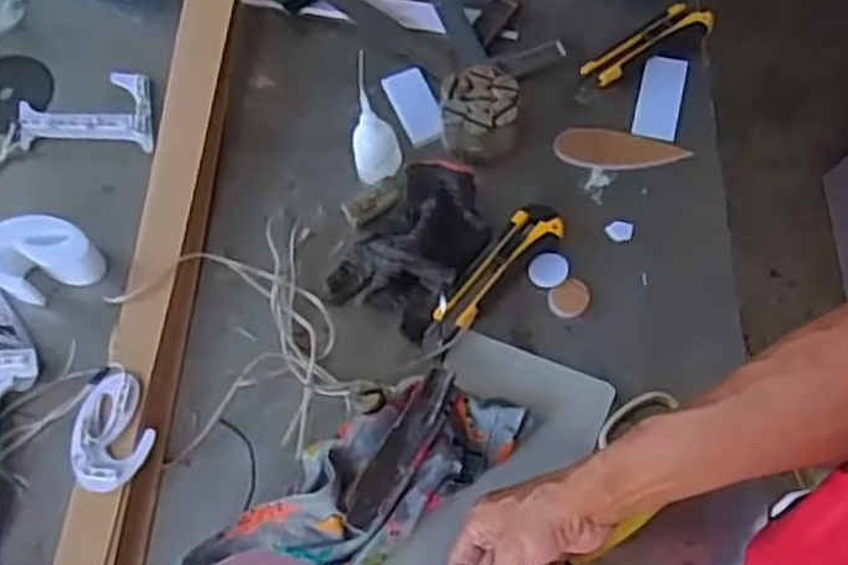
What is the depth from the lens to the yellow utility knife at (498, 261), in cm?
73.1
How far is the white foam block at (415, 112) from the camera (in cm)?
81.9
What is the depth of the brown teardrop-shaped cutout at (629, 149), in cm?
78.4
